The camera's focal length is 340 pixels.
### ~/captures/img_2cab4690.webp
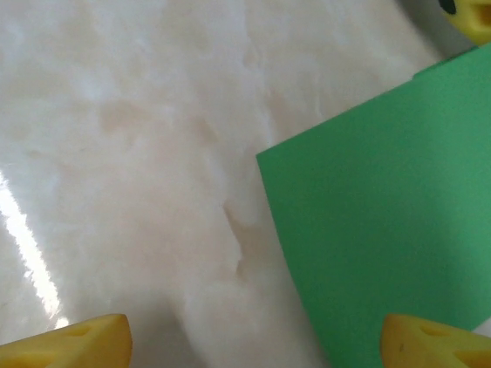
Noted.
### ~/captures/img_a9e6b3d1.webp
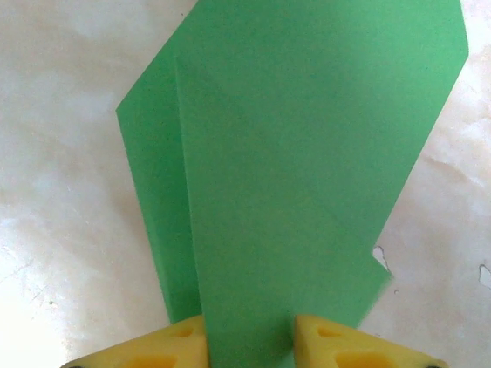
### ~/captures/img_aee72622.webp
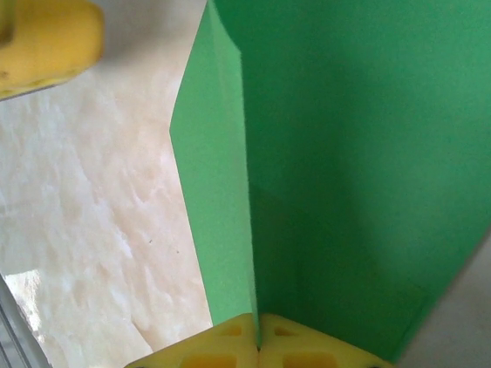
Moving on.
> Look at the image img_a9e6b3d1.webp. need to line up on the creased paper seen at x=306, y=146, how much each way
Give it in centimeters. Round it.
right by 2 cm, up by 4 cm
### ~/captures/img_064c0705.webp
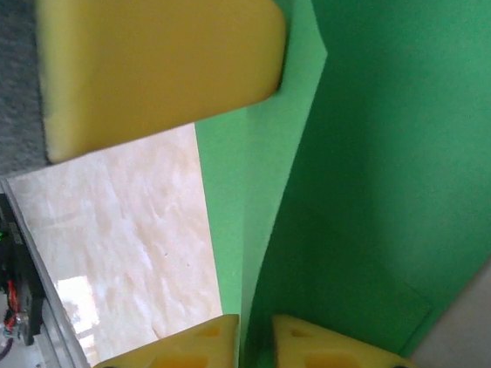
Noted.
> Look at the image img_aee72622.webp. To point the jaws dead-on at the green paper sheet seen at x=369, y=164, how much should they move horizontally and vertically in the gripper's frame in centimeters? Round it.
right by 3 cm, up by 5 cm
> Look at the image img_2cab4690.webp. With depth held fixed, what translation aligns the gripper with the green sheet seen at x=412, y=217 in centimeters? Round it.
right by 5 cm, up by 2 cm
